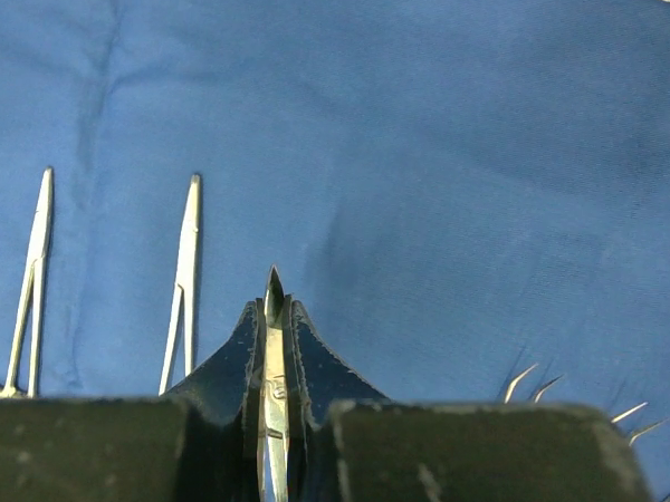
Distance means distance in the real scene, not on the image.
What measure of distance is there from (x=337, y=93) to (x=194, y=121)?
0.052 metres

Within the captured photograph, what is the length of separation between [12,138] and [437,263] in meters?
0.168

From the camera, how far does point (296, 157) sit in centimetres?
17.5

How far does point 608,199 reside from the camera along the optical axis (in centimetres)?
17.9

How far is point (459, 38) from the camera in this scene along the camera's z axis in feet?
0.549

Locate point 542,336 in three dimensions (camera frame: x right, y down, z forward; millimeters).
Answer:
(77, 32, 190)

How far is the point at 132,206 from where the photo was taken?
179 millimetres

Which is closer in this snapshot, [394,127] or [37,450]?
[37,450]

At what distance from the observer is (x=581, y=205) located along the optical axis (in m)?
0.180

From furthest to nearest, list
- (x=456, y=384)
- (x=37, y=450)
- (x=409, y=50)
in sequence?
1. (x=456, y=384)
2. (x=409, y=50)
3. (x=37, y=450)

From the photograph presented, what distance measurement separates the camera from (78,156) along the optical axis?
17.4cm

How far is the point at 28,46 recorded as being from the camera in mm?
165

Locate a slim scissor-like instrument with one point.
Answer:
(273, 367)

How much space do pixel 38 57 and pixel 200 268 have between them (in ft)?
0.321

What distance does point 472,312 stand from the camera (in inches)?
7.41

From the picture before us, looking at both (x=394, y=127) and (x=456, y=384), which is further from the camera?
(x=456, y=384)

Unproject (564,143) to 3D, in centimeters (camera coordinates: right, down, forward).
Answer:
(7.8, -3.7, 17.5)

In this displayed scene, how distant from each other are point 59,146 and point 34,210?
2.8 cm
